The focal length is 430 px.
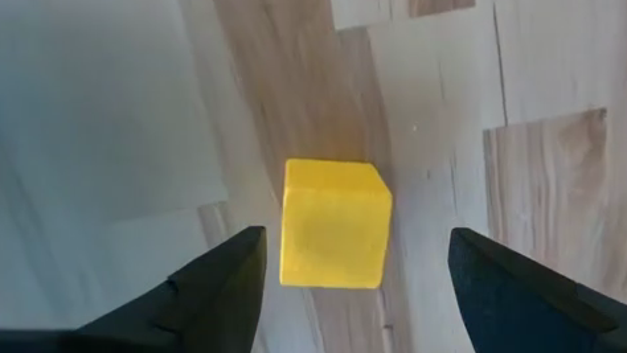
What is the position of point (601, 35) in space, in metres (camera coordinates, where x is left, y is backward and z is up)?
(-0.095, -0.137, 0.047)

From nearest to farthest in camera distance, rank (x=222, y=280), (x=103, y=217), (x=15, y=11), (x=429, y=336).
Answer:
(x=222, y=280) < (x=15, y=11) < (x=103, y=217) < (x=429, y=336)

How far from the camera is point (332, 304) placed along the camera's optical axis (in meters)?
0.167

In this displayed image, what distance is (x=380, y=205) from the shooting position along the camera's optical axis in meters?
0.118

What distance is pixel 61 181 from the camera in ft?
0.479

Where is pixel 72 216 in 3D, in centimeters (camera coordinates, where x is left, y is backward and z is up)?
(8.3, -15.0, -1.4)

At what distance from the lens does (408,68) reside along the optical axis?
0.138 meters

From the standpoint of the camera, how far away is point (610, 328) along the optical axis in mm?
60

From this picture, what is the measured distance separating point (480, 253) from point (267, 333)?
107 mm

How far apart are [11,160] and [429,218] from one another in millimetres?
144

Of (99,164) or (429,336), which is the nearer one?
(99,164)

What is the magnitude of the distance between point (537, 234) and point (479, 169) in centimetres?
3.8

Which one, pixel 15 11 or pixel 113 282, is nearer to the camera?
pixel 15 11

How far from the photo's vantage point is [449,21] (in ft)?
0.441

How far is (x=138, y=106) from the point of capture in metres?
0.139

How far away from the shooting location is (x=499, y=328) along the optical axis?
0.272 feet

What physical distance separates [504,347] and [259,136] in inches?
3.75

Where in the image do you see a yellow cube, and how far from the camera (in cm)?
[335, 224], 11.9 cm
